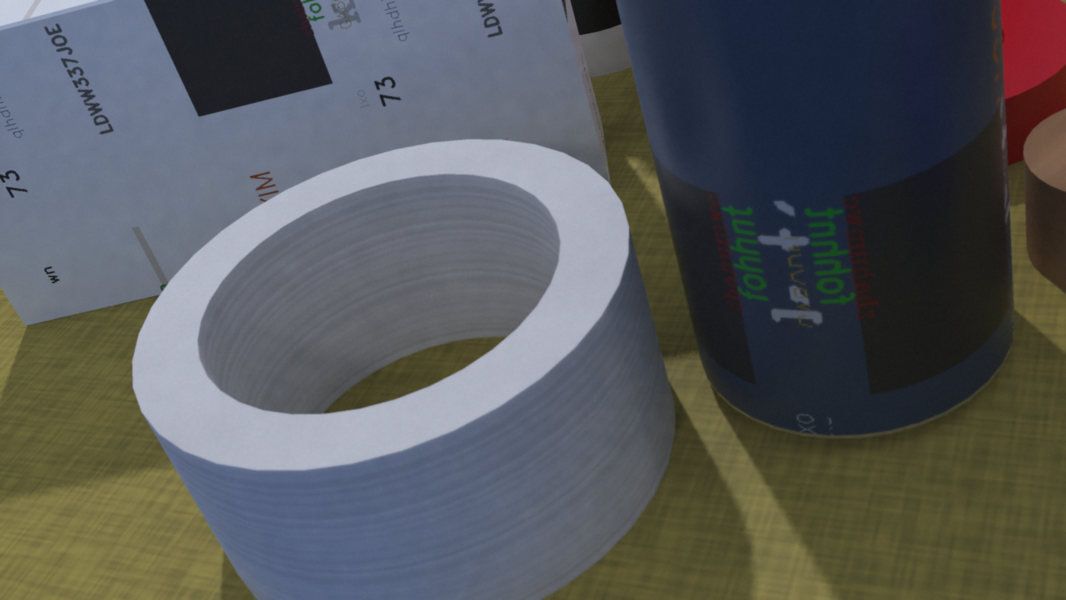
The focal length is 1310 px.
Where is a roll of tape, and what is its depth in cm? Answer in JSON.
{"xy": [446, 454], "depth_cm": 22.5}
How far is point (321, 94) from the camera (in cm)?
33.6
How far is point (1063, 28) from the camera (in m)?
0.33
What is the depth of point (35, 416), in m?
0.34
